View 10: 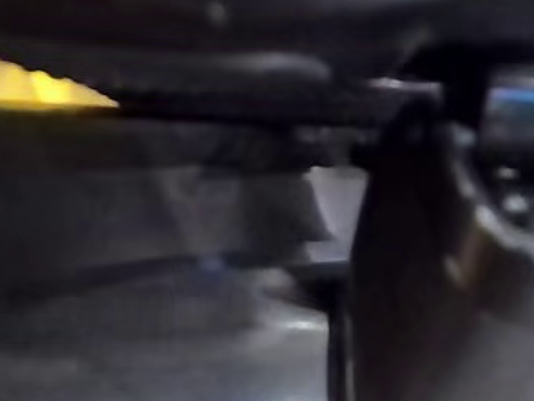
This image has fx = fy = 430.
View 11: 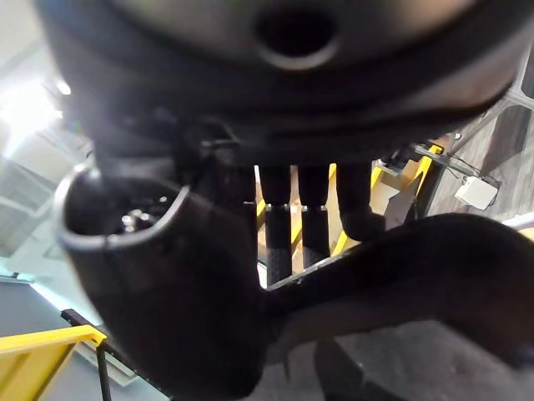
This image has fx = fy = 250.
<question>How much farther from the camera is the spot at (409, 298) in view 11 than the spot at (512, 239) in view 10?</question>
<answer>33 mm</answer>
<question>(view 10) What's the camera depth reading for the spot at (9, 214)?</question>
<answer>91 mm</answer>
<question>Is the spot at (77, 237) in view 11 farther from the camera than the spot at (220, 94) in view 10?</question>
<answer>no</answer>
